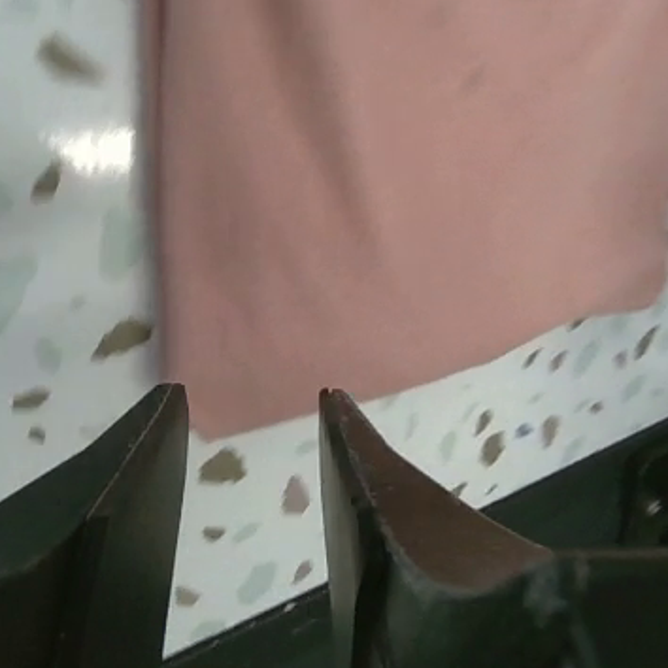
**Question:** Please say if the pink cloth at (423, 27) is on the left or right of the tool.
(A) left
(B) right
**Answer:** B

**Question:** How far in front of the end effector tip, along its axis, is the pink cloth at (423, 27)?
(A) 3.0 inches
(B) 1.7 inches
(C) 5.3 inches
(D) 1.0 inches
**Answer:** C

